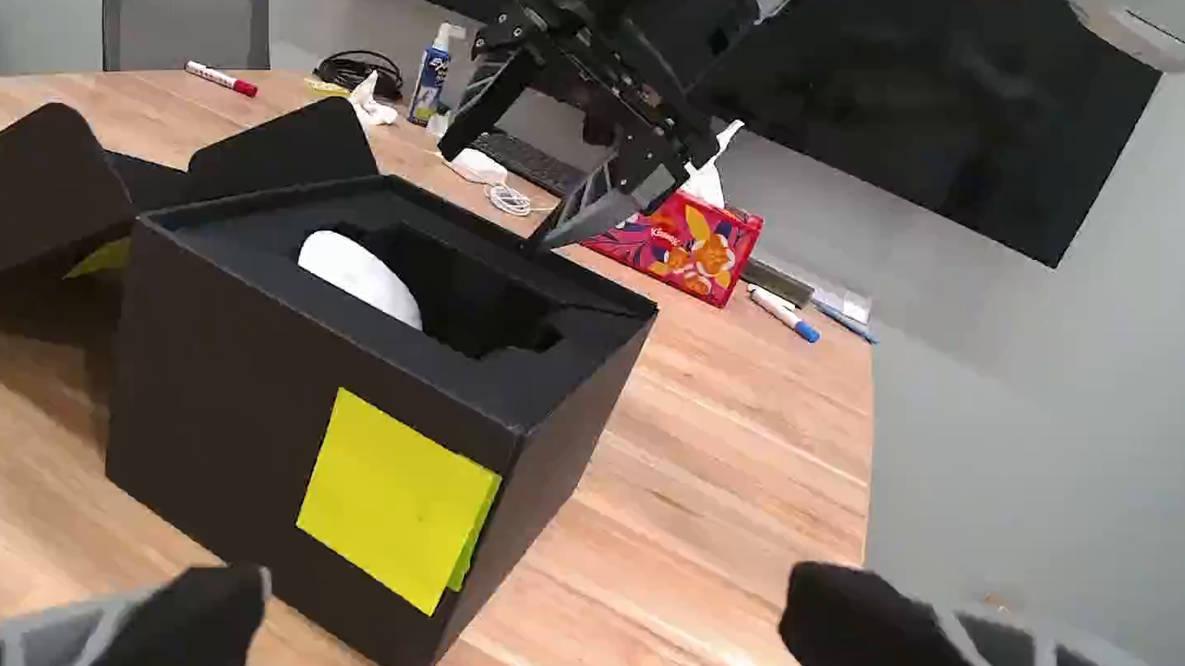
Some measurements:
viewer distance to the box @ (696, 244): 107.8 cm
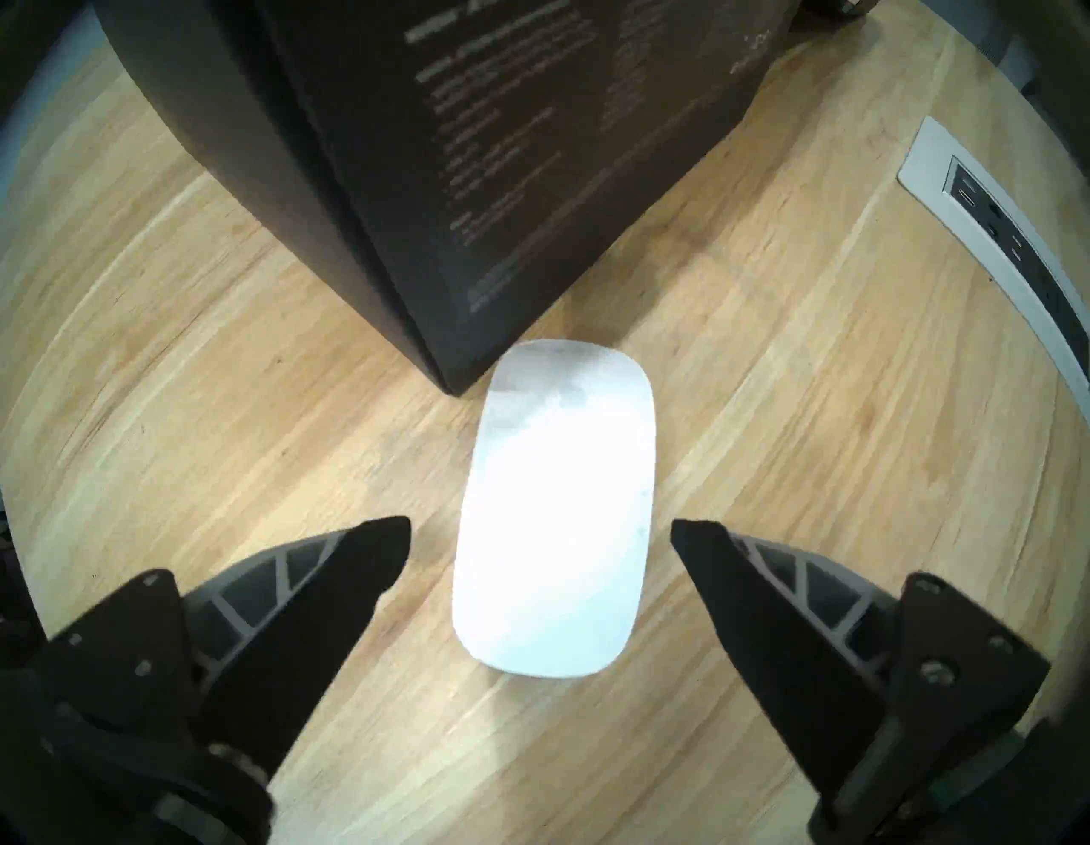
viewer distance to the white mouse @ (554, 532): 12.4 cm
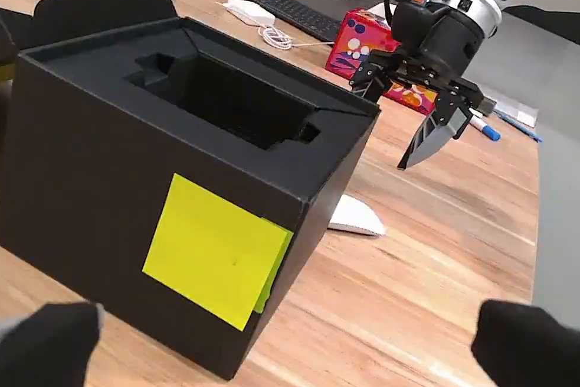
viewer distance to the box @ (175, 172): 33.9 cm
